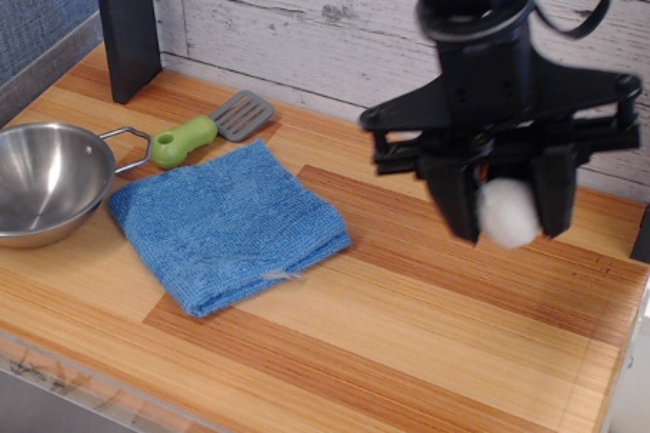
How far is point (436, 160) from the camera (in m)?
0.339
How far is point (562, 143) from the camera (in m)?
0.322
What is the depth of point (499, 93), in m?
0.311
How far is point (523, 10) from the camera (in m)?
0.284
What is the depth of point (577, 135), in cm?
32.2
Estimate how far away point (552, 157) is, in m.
0.326
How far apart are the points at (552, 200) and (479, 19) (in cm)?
8.9
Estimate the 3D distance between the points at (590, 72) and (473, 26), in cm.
6.2
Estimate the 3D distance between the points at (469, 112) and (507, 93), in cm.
1.6
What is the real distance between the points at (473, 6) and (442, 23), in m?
0.012
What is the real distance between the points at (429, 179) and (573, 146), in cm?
5.6
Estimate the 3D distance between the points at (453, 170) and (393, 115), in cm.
3.2
